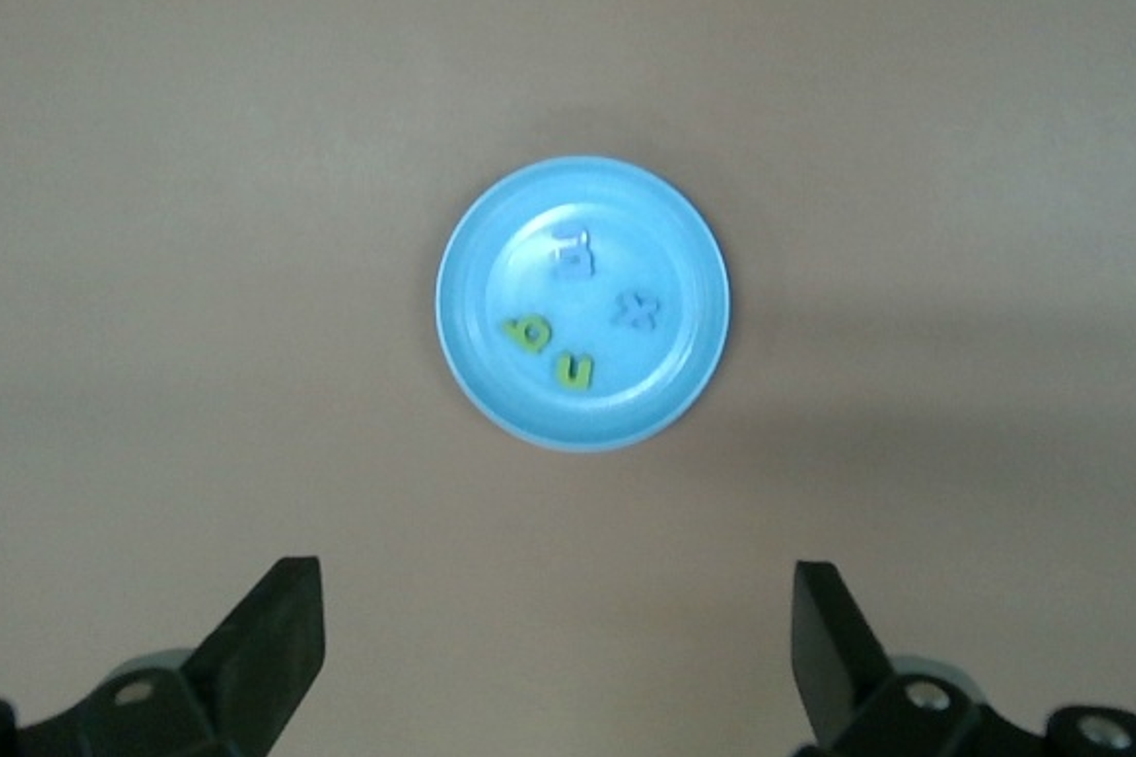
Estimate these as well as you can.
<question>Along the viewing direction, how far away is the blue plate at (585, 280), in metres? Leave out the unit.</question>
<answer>0.560</answer>
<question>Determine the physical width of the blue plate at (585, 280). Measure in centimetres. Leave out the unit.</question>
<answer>19.9</answer>
